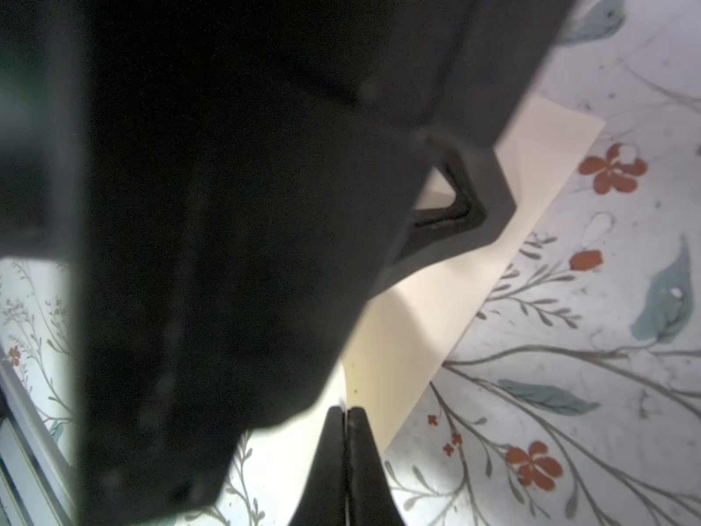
**what is distance of the spot at x=633, y=419 to the camera
Round it.**
9 cm

**Say the depth of the spot at x=611, y=453. Round it.**
9 cm

**the spot at x=475, y=424 further than 8 cm from cam
Write 1 for yes and 0 for no.**
1

**In this picture, how far from the camera is the spot at x=581, y=144? Round it.**
10 cm

**Distance of the spot at x=434, y=259 from the lens? Round it.**
9 cm

**Give me the direct distance from the spot at x=475, y=424 to the spot at x=685, y=249. Round it.**
8 cm

